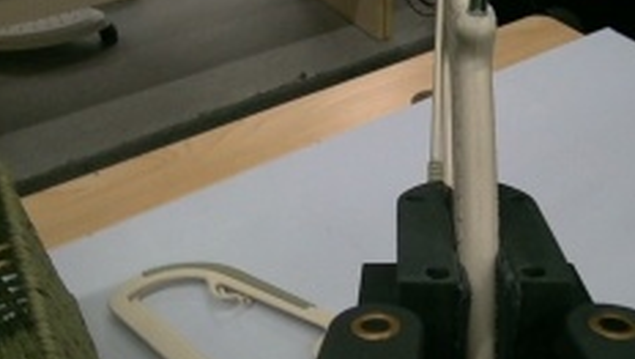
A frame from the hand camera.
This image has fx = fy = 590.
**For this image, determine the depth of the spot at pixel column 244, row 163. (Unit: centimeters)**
54.5 centimeters

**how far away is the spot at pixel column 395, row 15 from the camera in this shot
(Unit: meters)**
1.875 meters

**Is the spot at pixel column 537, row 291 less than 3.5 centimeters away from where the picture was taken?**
nope

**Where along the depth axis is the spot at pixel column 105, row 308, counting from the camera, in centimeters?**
41.2 centimeters

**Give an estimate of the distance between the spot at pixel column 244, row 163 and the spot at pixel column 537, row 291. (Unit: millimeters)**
482 millimeters

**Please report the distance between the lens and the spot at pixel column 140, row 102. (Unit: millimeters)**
1679 millimeters

